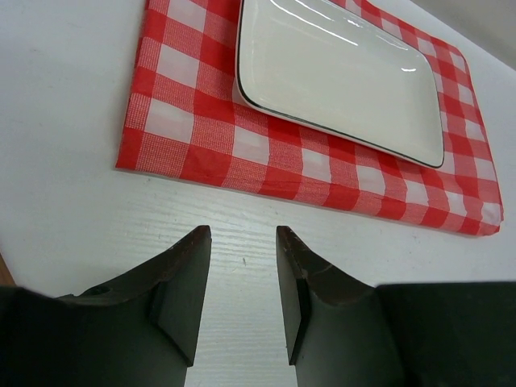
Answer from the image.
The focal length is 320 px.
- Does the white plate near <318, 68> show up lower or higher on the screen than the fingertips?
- The white plate near <318, 68> is higher in the camera image.
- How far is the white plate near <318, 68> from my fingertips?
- I'd put it at 0.225 metres.
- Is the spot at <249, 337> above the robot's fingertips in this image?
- No.
